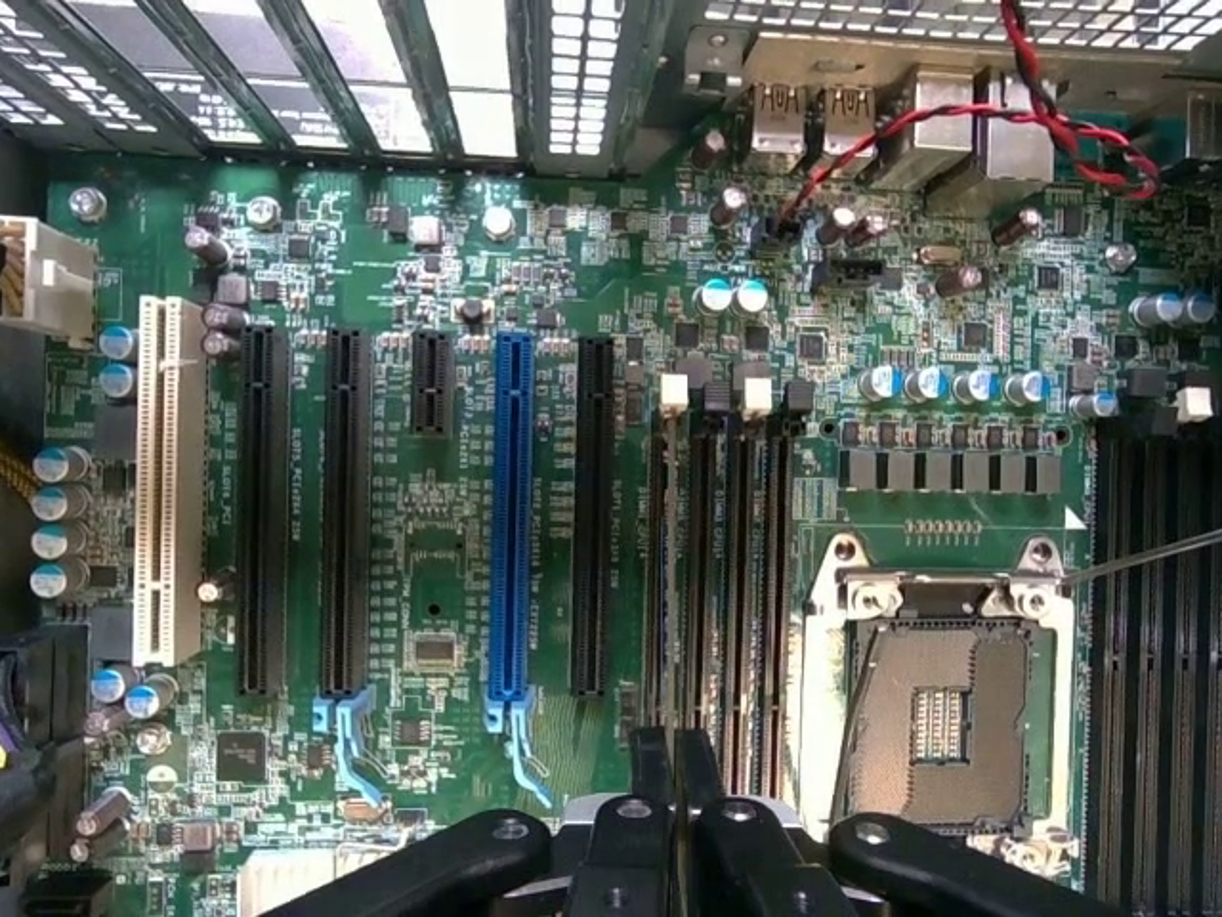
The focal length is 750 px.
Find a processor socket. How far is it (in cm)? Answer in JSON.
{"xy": [946, 715], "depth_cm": 20.1}
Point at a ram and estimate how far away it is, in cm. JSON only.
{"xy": [667, 574], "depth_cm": 19.4}
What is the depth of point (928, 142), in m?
0.17
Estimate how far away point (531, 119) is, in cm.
16.2
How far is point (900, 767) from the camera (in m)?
0.20
